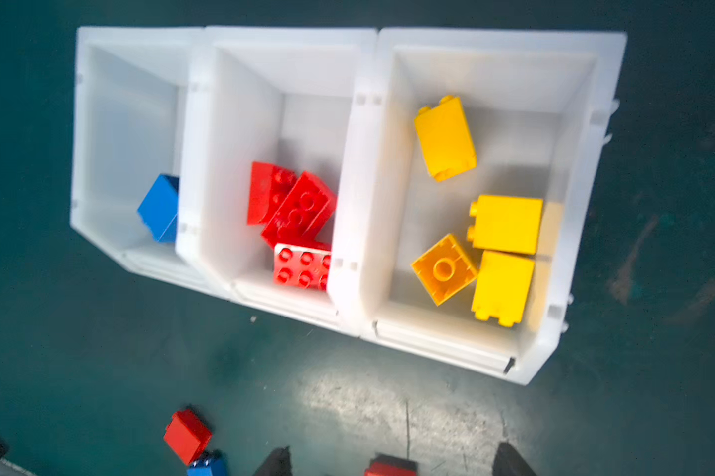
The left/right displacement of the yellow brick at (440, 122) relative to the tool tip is 3.9 centimetres right.
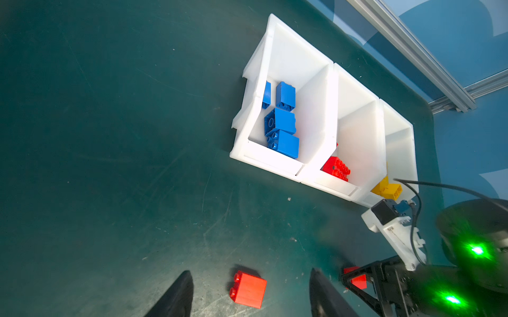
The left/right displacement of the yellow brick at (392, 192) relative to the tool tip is 27.7 centimetres right.
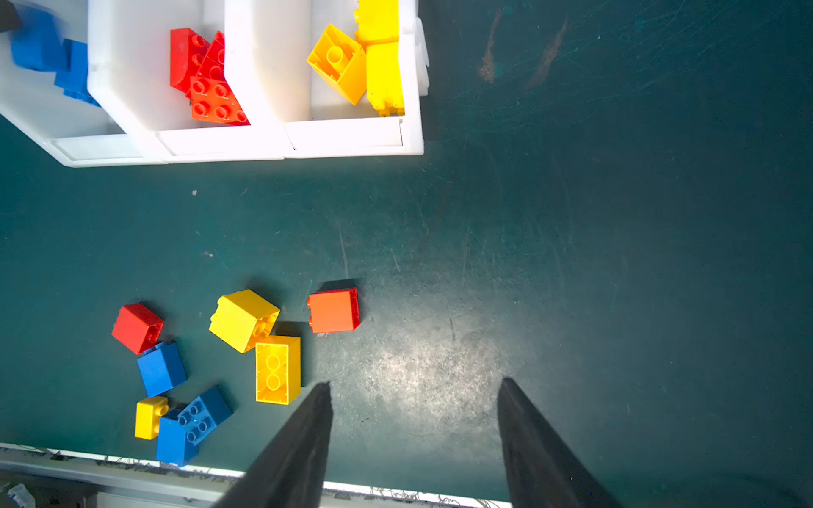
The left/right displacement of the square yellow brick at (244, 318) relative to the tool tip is 13.8 centimetres left.
